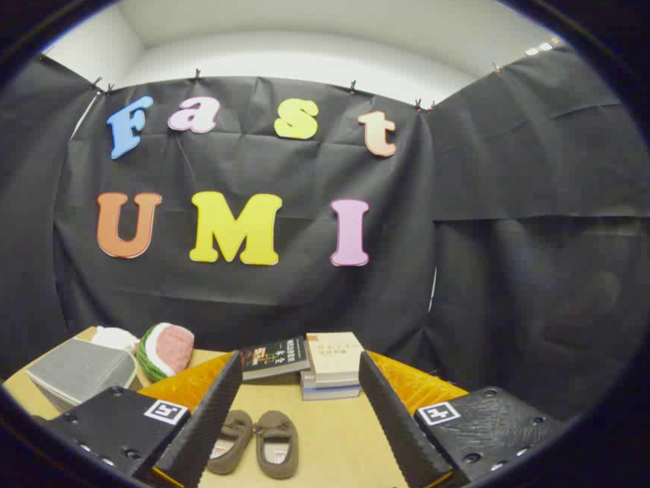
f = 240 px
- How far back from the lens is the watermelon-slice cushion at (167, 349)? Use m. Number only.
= 0.501
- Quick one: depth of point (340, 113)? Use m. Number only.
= 0.997
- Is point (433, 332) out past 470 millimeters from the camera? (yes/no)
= yes
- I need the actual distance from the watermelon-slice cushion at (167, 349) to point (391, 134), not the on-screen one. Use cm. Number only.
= 132.3
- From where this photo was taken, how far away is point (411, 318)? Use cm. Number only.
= 100.1
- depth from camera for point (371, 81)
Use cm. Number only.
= 102.3
